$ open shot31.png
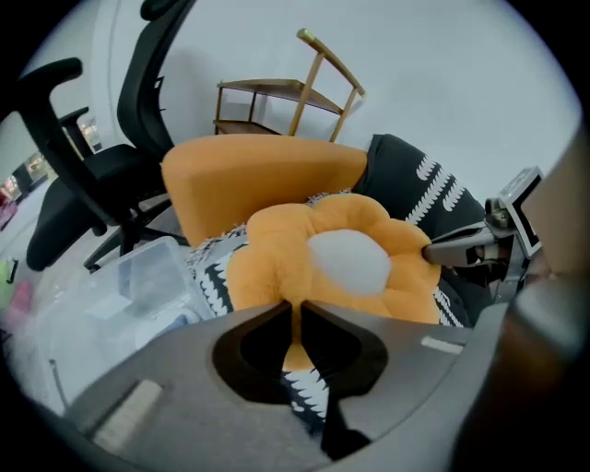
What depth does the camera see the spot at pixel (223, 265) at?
21.5 cm
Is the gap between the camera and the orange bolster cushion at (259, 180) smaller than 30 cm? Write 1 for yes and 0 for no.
1
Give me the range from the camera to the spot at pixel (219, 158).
15.2 cm
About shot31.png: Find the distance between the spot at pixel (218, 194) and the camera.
17.6 cm
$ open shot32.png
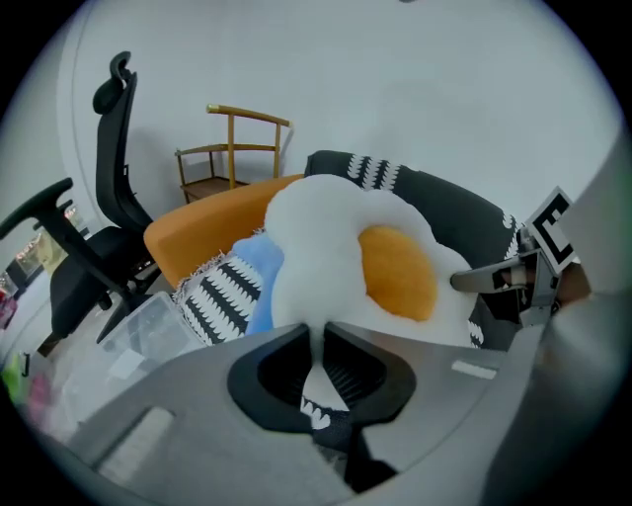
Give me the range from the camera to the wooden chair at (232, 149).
39.8 cm
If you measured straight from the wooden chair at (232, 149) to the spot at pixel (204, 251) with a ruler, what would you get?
34.4 cm
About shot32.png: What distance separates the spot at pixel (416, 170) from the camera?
42.6 cm
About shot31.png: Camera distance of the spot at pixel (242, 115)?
71.3 cm
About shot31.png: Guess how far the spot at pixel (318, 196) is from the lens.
35.0 cm
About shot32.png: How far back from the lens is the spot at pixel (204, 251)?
32.7 cm
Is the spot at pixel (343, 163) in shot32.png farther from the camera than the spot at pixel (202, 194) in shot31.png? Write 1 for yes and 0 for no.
1
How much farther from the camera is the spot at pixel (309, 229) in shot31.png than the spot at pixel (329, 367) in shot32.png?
9.6 cm
